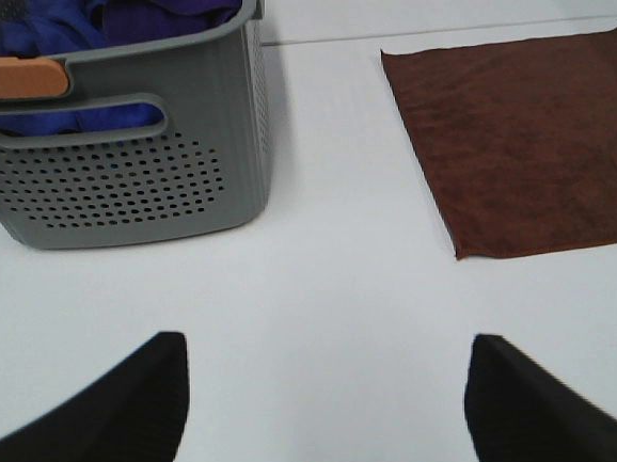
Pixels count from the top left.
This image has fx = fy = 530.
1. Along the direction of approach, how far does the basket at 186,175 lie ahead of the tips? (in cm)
30 cm.
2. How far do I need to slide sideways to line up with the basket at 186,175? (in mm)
108 mm left.
